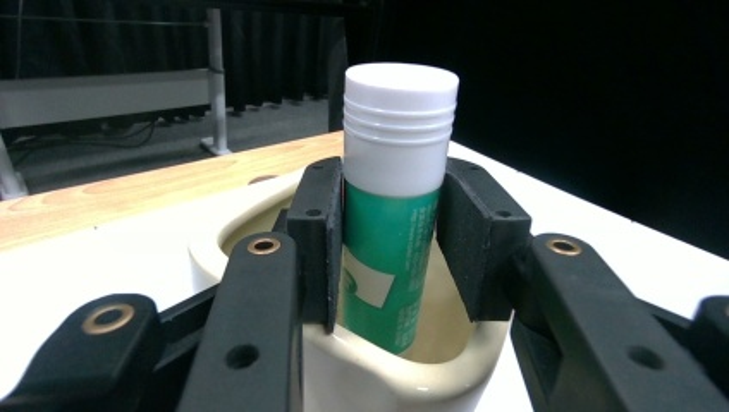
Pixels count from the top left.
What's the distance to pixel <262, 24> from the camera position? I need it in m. 2.120
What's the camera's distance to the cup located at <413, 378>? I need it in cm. 7.0
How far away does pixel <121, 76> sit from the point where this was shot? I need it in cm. 138.1
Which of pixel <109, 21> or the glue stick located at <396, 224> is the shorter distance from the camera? glue stick located at <396, 224>
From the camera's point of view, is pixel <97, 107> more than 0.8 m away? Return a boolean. True
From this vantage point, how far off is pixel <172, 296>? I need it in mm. 214
